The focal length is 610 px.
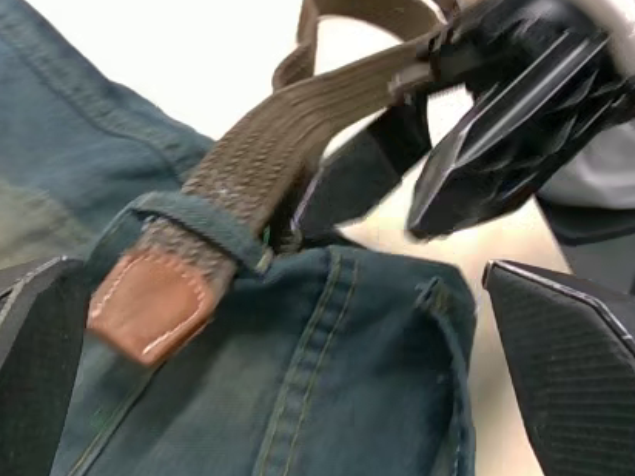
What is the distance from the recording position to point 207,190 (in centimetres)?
19.7

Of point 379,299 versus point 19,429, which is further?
point 379,299

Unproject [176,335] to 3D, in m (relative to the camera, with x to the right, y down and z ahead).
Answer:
(-0.043, 0.029, 0.180)

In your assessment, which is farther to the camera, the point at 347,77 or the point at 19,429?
the point at 347,77

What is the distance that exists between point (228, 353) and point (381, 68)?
116 mm

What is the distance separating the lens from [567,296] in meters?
0.09

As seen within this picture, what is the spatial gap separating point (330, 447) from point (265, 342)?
4.6 centimetres

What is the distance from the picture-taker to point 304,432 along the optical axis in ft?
0.71

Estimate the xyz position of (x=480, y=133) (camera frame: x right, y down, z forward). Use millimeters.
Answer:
(46, -30, 179)

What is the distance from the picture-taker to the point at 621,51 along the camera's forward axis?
0.18 metres

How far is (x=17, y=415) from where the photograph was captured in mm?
65

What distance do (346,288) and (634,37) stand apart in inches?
5.12

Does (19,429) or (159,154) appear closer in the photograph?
(19,429)

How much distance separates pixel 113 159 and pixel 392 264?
0.14 meters

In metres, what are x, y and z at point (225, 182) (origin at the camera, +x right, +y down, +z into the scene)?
(-0.030, -0.018, 0.198)

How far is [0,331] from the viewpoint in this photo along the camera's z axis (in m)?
0.07

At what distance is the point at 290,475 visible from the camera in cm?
20.5

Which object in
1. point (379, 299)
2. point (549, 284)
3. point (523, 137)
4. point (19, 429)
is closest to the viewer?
point (19, 429)

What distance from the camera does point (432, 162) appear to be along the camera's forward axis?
185 millimetres

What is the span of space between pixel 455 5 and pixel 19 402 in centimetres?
19.5

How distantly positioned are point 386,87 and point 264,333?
0.10 m

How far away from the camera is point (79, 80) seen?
0.32 metres

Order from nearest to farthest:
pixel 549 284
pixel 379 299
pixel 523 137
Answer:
pixel 549 284
pixel 523 137
pixel 379 299
